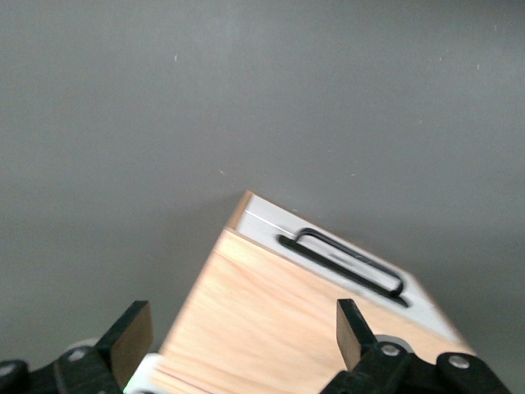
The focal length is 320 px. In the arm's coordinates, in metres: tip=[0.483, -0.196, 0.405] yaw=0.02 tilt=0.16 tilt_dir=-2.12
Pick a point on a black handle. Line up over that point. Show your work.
Black handle: pixel (392, 295)
Where the gripper would land: (279, 183)
Offset right in the image ~ 0.159 m
Offset up in the image ~ -0.129 m
Image right, in the arm's axes = (cos(yaw), sin(yaw)) = (cos(0.02), sin(0.02)) = (1.000, 0.020)
Image up, in the arm's axes = (-sin(yaw), cos(yaw)) = (-0.020, 1.000)
Move = offset right * image right + offset up * image up = 0.159 * (1.000, 0.020) + (-0.129) * (-0.020, 1.000) = (0.162, -0.126) m
New position = tip + move = (0.483, -0.196) + (0.162, -0.126) = (0.645, -0.322) m
Distance to move = sqrt(0.162**2 + (-0.126)**2) = 0.205 m
Already lined up (within 0.02 m)? 0.205 >= 0.02, so no
